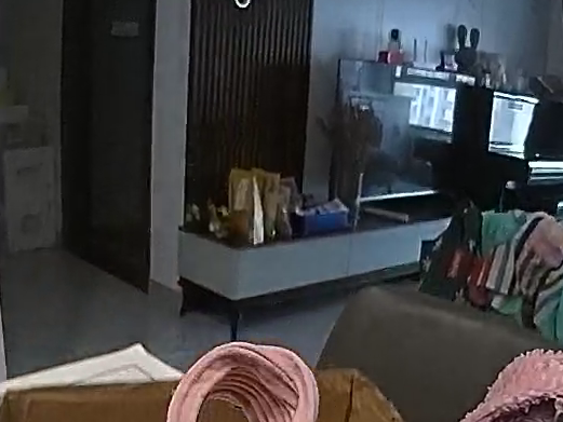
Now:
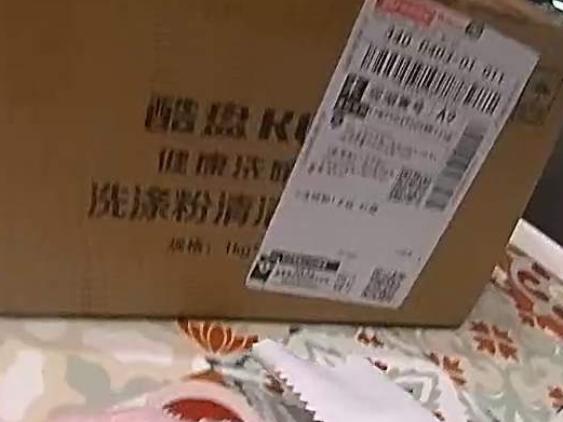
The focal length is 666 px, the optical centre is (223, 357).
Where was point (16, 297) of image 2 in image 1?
out of view
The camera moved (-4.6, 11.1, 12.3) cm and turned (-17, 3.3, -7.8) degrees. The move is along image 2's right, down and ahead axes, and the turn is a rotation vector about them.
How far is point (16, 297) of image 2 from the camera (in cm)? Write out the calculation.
Match in image 1: out of view, so can't triangulate
Estimated depth: about 24.3 cm
